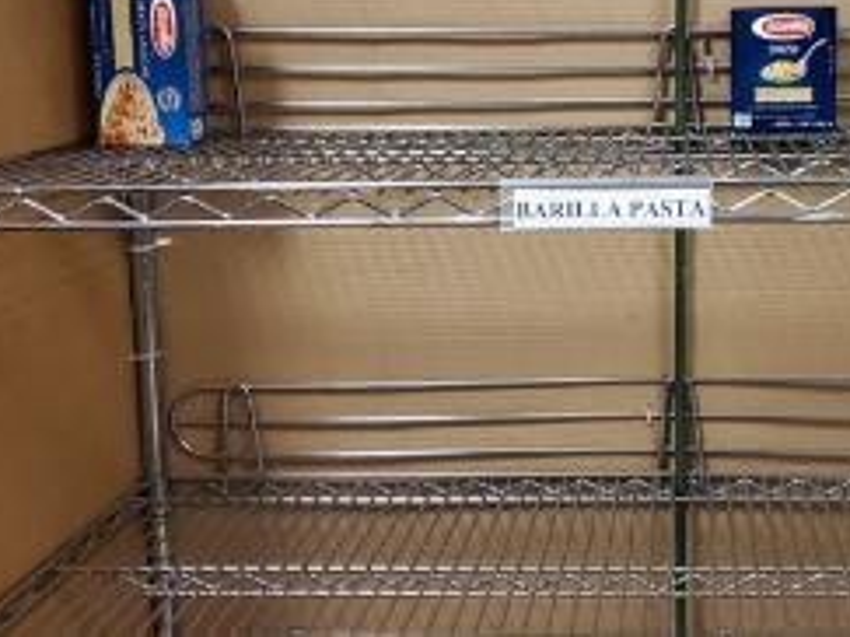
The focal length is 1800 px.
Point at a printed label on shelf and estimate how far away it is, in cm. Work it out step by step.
Position in the image: (606, 204)
Edges: (501, 208), (711, 204)
Size in the image = sqrt((711 - 501)**2 + (208 - 204)**2) = 210 px
Actual size ~ 16.2 cm
Distance from the camera = focal length * actual size / size in the image = 1800 * 16.2 / 210 = 138.9 cm
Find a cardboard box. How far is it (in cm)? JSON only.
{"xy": [145, 43], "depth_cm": 158.8}
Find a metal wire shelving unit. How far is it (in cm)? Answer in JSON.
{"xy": [690, 155], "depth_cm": 154.6}
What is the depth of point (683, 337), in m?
1.710
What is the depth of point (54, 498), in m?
1.563
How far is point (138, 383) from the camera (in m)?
1.719
